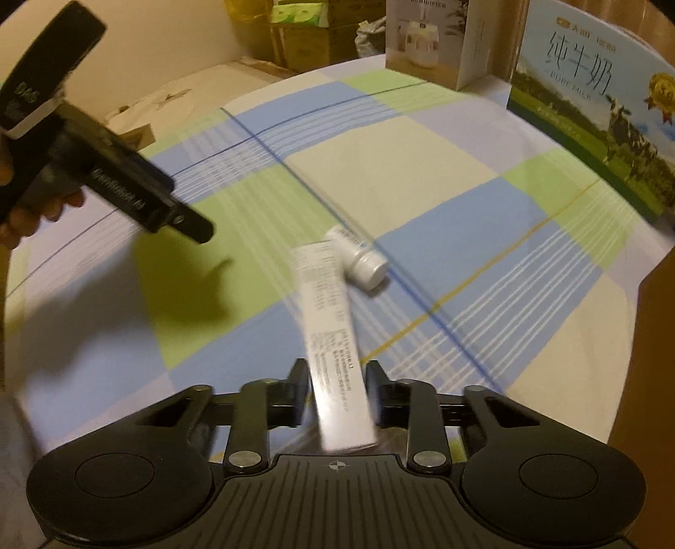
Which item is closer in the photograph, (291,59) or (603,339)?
(603,339)

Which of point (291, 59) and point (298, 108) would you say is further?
point (291, 59)

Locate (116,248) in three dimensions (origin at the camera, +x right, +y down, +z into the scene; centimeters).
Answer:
(-21.3, -4.2, 25.0)

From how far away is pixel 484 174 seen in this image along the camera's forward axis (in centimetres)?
27.5

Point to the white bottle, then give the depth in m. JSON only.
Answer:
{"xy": [359, 257], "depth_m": 0.204}

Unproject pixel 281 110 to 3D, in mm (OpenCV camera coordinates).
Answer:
(-72, -234, 357)

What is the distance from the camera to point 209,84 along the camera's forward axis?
3.548 feet

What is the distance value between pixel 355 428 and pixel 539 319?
0.16m

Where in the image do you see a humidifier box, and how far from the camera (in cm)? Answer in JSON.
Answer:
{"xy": [430, 38], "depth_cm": 32.8}

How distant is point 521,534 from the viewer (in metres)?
0.03

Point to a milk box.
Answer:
(591, 123)

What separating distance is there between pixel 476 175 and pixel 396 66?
28.0cm

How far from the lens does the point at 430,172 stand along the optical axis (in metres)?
0.28

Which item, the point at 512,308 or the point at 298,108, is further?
the point at 298,108

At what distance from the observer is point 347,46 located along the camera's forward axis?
86.3 centimetres

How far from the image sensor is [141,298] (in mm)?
220

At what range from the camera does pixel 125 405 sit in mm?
173

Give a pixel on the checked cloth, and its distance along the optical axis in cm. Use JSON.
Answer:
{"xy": [422, 168], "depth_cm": 28.1}

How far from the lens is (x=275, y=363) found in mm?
191

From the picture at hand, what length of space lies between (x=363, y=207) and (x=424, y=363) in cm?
13.7

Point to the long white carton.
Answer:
(333, 346)

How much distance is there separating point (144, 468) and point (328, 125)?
36.2cm
